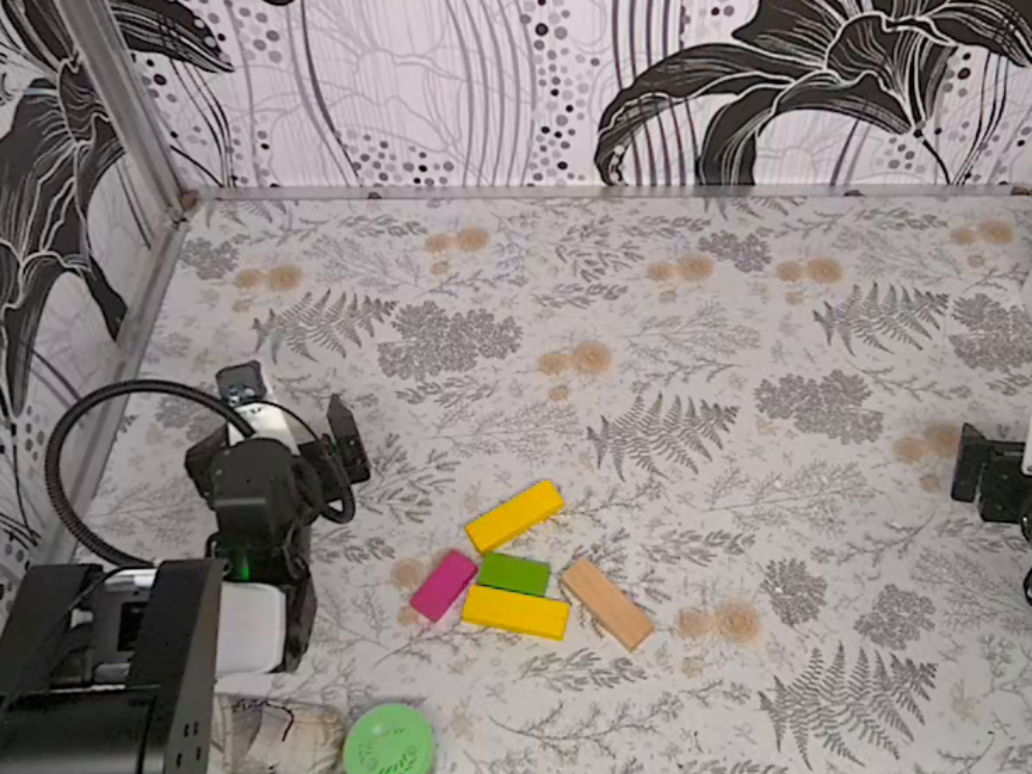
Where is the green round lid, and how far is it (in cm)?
(389, 750), 79.1 cm
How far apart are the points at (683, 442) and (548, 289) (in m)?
0.246
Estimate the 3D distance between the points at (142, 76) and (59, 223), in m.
0.200
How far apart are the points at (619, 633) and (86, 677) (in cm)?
47.6
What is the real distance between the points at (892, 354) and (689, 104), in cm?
36.7
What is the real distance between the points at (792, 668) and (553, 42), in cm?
67.8
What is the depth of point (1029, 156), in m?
1.244
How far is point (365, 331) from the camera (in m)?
1.109
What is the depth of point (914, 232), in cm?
119.8
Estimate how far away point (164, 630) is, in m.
0.487
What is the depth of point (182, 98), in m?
1.171
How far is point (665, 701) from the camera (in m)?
0.857
